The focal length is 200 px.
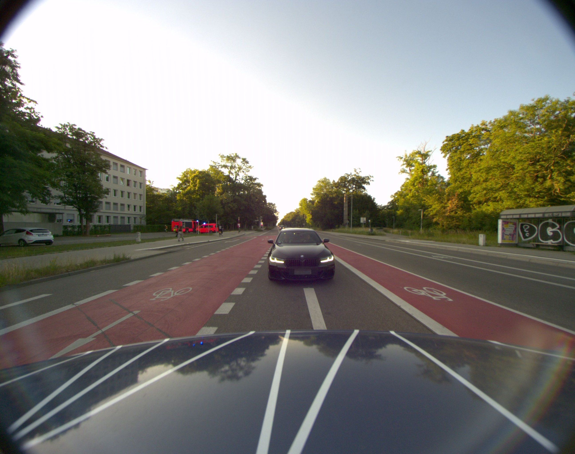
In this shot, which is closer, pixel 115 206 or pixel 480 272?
pixel 480 272

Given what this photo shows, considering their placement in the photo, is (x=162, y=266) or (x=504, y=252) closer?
(x=162, y=266)

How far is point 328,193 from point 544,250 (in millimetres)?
61571

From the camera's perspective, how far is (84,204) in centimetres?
3127

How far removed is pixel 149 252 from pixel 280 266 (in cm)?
1185

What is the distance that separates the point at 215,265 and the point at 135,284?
3070mm

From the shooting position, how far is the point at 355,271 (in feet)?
24.2

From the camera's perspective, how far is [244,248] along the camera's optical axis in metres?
14.9

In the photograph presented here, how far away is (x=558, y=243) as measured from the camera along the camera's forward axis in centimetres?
1378

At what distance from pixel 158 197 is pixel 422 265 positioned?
7918 cm

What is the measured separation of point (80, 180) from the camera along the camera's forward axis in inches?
1206

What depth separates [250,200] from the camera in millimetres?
56075

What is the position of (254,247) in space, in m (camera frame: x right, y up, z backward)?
(-2.73, -1.40, -15.98)

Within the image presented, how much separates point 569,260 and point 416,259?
25.0 feet

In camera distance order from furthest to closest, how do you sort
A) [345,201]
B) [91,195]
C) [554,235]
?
[345,201] → [91,195] → [554,235]

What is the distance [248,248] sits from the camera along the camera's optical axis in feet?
48.9

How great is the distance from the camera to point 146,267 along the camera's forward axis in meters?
8.76

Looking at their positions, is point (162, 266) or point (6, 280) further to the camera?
point (162, 266)

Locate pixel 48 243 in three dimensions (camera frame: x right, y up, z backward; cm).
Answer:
(-1966, -118, -1654)

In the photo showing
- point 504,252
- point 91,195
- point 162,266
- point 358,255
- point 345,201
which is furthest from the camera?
point 345,201

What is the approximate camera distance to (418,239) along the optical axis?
24705 mm

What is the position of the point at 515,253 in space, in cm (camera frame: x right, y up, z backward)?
(1403, -150, -1251)

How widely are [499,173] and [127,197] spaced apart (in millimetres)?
71970
